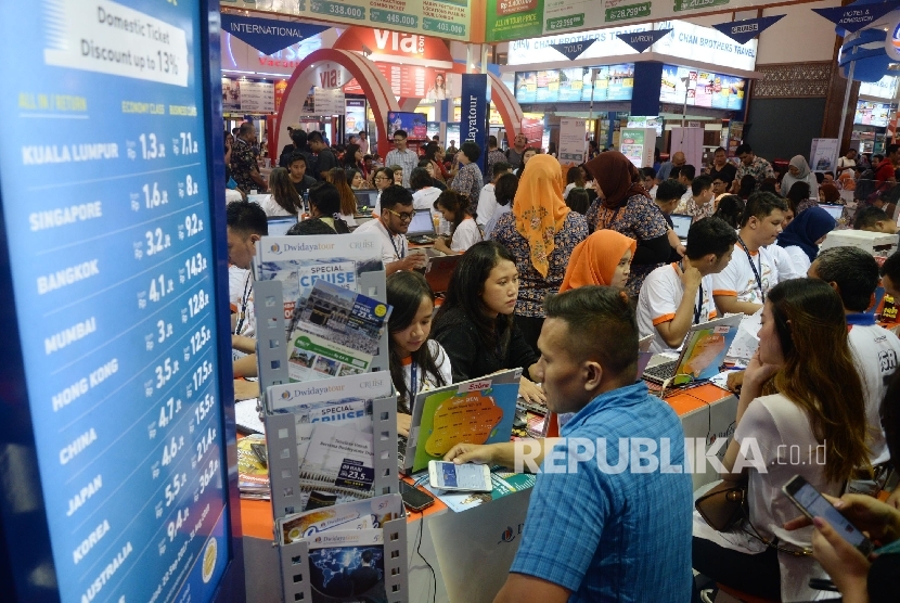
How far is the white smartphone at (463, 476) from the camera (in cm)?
212.1
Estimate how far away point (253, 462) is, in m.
2.11
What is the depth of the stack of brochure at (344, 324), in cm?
147.5
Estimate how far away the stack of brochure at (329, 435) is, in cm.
146.5
